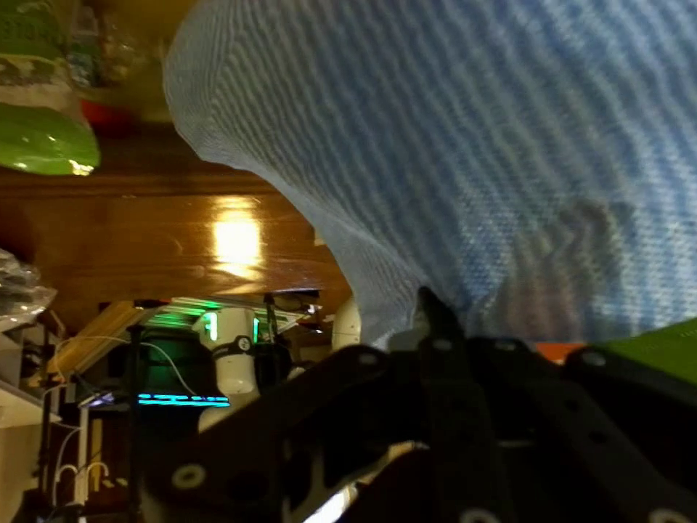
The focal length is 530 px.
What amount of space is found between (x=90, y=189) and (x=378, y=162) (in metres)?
0.489

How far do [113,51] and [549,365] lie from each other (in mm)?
486

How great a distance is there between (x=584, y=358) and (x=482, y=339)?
0.023m

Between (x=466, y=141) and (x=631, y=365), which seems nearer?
(x=631, y=365)

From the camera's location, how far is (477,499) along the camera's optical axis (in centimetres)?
7.2

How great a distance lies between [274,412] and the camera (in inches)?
3.97

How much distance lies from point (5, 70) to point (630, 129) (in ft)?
1.204

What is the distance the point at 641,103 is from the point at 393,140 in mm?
61

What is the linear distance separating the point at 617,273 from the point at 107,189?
0.532 meters

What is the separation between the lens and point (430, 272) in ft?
0.484

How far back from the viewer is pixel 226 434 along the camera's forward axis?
0.095m

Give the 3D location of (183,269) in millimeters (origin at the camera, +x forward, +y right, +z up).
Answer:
(740, -230, -11)

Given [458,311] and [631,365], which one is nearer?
[631,365]

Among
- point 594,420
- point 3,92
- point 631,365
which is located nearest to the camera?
point 594,420

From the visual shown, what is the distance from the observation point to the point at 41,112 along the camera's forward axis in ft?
1.136

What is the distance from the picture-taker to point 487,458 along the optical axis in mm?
82

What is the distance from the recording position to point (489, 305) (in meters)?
0.143

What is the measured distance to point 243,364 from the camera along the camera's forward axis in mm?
1465

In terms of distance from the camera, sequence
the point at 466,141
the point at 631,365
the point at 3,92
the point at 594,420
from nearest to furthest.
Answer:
the point at 594,420
the point at 631,365
the point at 466,141
the point at 3,92

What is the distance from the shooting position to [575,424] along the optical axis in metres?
0.092

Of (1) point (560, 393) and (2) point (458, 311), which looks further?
(2) point (458, 311)

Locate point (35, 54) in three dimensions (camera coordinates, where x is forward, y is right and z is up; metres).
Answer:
(0.347, -0.204, 0.135)

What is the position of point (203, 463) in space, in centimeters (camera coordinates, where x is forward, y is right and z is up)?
(8.8, -2.4, -3.3)
